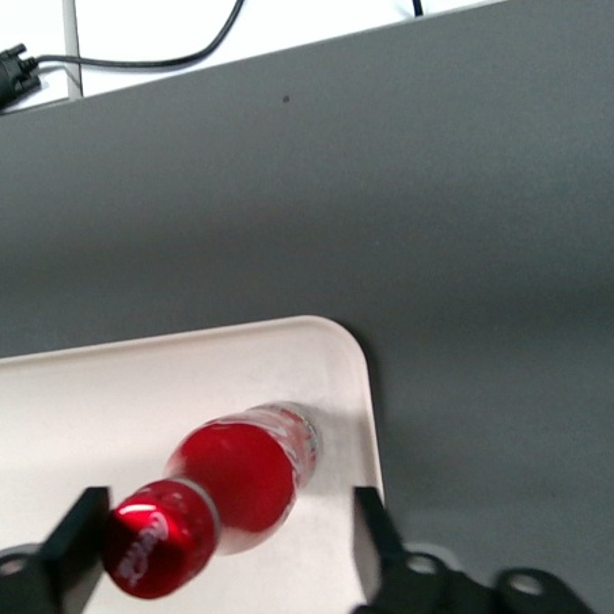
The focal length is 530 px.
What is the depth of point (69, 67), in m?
0.373
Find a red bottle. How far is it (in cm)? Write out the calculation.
Location: (238, 472)
Edge pixels: (177, 449), (244, 549)
Apparent size = √((244 − 177)² + (549 − 449)²) = 120 px
True size ≈ 4.2 cm
Distance = focal length × true size ÷ apparent size = 530 × 4.2 ÷ 120 = 18.6 cm
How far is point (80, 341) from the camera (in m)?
0.342
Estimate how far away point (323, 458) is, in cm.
30.5
